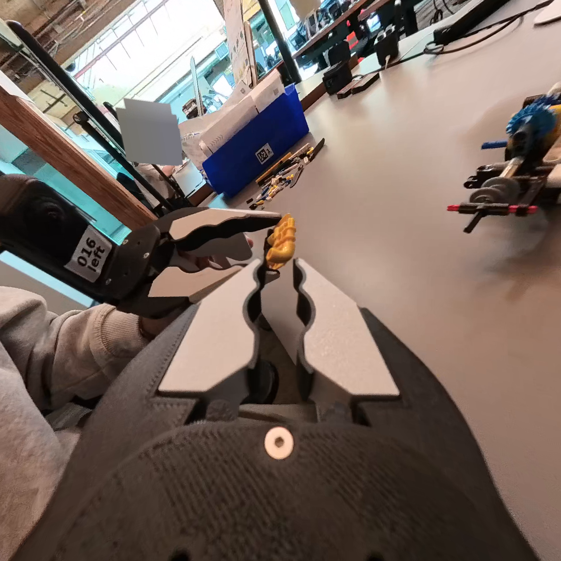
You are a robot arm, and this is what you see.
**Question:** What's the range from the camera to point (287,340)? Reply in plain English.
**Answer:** Close to 21.3 cm.

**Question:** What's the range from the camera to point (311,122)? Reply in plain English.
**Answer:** Close to 64.3 cm.

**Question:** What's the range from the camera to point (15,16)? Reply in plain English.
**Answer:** Close to 357.0 cm.

